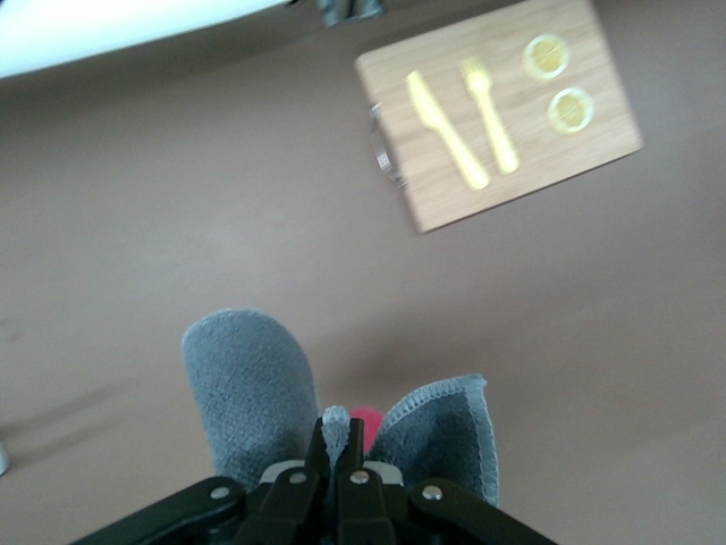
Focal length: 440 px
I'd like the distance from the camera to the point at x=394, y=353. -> 0.576 metres.
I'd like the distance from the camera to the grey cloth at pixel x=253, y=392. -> 0.174 metres.
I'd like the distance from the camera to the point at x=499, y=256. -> 0.599 metres.
